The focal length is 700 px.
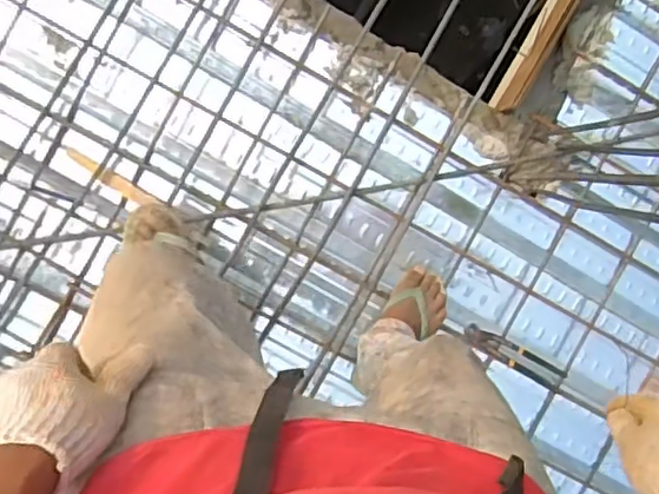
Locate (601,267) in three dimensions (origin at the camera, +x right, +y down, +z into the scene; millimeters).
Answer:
(560, 41, 1374)

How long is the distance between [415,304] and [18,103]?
81.2 centimetres

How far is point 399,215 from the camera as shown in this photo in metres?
1.40

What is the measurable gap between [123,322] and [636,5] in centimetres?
121.2

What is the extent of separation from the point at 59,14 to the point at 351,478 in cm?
118.9

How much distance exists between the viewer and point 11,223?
1434 mm

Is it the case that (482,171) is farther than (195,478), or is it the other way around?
(482,171)

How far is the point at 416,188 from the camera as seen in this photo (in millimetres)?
1379

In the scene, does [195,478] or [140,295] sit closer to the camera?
[195,478]

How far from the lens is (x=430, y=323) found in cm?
134.5

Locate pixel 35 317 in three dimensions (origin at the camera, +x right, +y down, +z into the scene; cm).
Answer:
(-53.7, 13.3, 146.1)

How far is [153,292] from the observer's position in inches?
28.04

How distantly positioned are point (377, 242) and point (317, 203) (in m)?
0.14

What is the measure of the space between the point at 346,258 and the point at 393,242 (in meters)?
0.10

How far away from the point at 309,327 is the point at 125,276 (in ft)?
2.34

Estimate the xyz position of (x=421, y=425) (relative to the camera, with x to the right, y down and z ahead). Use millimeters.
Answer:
(84, 158, 623)

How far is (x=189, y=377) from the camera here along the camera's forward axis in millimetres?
607

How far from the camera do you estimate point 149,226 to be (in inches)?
50.46

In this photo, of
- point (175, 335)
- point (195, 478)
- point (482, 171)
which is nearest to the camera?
point (195, 478)

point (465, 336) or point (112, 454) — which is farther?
point (465, 336)

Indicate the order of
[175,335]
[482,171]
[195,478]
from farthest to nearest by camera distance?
[482,171] → [175,335] → [195,478]

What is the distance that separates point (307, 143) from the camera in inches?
54.90

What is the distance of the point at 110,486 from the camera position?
1.684ft
